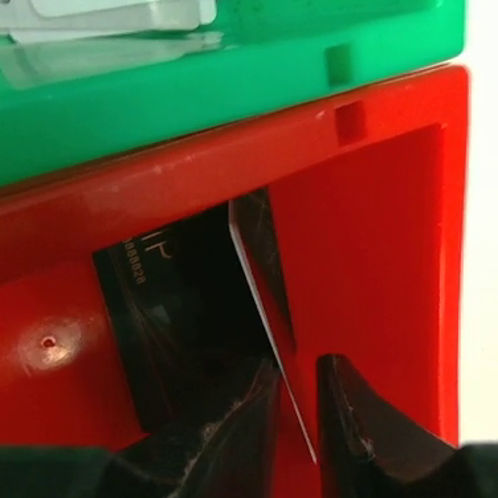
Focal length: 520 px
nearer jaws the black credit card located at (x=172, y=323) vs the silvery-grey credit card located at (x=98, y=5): the black credit card
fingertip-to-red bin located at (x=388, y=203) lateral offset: 2.3 centimeters to the right
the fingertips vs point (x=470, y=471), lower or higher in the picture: higher
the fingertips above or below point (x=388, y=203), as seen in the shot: below
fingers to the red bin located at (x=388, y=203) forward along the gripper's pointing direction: 1.7 centimeters
